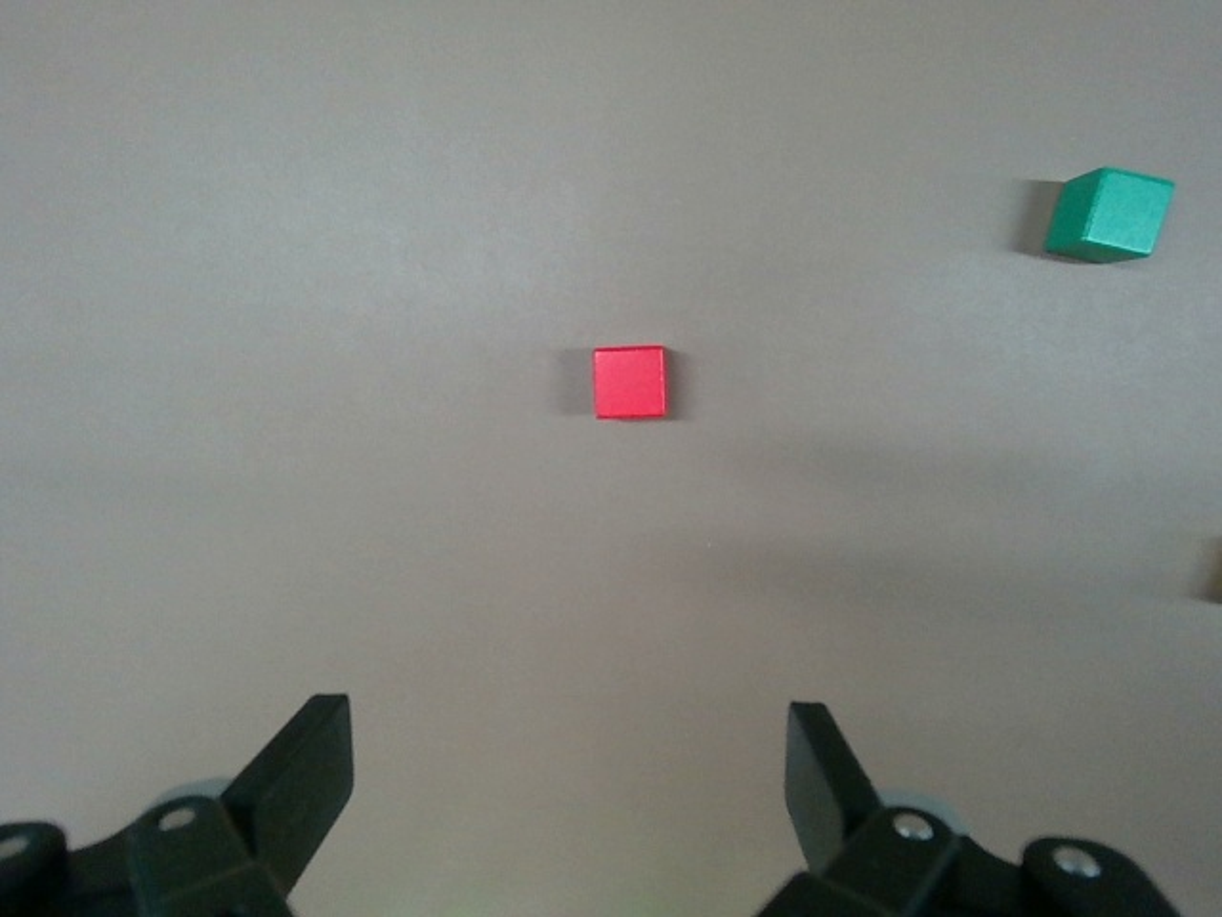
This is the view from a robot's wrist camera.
Question: Which piece, left or right, would the red block at <631, 373> land in if the picture were sliced top to bottom at a point between the green cube at <1110, 214> and the red block at <631, 373>?
Answer: left

Question: Printing this photo line by line beginning at the top, would the green cube at <1110, 214> start printing earlier than the red block at <631, 373>?
Answer: yes

Question: Which way, right or left, should the view swing so the shot moves off the red block at <631, 373> and onto the green cube at <1110, 214>?
Answer: right

